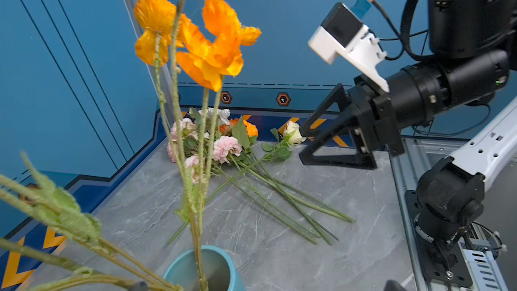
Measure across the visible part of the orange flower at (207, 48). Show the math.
True span ≈ 6.2 cm
Edge pixels: (187, 74), (236, 15)
Span in pixels = √((236 − 187)² + (74 − 15)²) = 77 px
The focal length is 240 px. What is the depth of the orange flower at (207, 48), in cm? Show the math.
Distance = focal length × true span ÷ span in pixels = 240 × 6.2 ÷ 77 = 19.3 cm
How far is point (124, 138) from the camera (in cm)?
70.7
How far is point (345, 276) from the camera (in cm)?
42.4
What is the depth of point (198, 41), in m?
0.199
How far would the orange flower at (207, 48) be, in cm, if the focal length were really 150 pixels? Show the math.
Distance = focal length × true span ÷ span in pixels = 150 × 6.2 ÷ 77 = 12.1 cm
